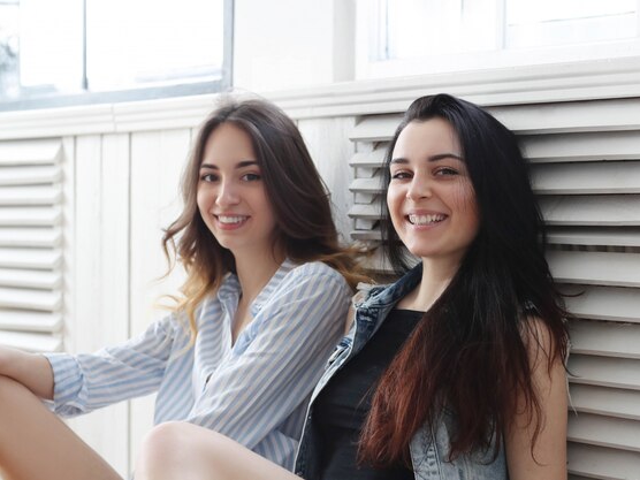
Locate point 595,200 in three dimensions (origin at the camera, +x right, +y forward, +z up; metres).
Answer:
(0.43, 1.44, 0.06)

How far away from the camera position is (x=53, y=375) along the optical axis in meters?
1.76

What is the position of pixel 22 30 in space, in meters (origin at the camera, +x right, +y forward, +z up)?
(-0.86, 2.66, 0.61)

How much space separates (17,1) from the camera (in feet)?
8.75

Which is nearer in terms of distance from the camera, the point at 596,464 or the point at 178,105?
the point at 596,464

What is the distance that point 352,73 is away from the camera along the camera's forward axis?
192 cm

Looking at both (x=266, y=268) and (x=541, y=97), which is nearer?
(x=541, y=97)

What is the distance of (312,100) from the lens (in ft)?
6.01

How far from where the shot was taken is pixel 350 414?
1473 millimetres

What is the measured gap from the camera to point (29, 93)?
2.59m

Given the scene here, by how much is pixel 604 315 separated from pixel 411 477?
1.25 feet

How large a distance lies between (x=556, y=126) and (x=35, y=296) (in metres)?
1.44

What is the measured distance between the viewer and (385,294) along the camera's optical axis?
1.54 meters

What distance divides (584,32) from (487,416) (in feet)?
2.55

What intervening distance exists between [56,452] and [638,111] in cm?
113

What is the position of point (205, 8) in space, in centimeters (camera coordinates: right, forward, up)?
(-28, 228, 57)

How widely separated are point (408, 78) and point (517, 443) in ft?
2.25

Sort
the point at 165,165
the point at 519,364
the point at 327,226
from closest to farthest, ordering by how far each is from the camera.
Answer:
the point at 519,364
the point at 327,226
the point at 165,165

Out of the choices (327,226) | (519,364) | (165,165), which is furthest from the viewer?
(165,165)

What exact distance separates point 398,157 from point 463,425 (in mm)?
438

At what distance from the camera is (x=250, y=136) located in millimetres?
1729

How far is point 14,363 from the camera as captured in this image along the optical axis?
1689mm

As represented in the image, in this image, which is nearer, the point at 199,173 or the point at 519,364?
the point at 519,364
